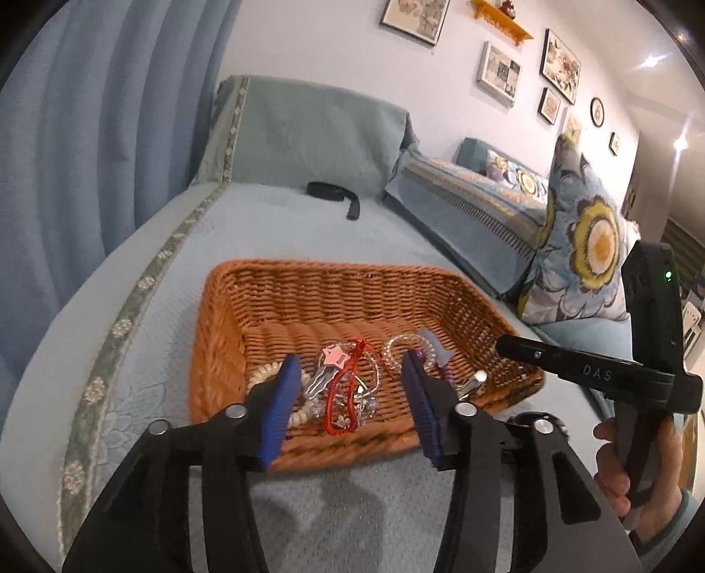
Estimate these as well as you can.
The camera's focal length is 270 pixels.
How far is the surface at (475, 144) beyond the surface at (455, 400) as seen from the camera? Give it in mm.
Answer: 1057 mm.
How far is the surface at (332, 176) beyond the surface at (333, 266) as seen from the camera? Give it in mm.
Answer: 693 mm.
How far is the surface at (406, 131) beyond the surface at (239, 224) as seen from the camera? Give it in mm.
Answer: 533 mm.
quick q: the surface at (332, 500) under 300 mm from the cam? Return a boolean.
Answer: True
